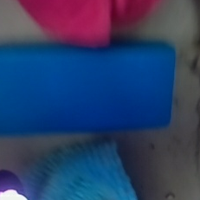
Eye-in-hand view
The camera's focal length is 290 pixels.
Let me know the depth of the bright blue flat block located at (76, 88). In centimeters, please.
9.1 centimetres.
Is pixel (163, 39) at less than 20 centimetres from the camera?
Yep.
Pixel (107, 92) is how far from pixel (158, 32), in centimeters?
3.1 centimetres.
From the camera, how far is pixel (113, 165), in centimeters?
8.6 centimetres.
For pixel (182, 138) and pixel (157, 47), whose distance to the camera is larger?
Pixel (182, 138).
Estimate the distance from the camera to pixel (107, 92). In centimeters, please.
9.2 centimetres.
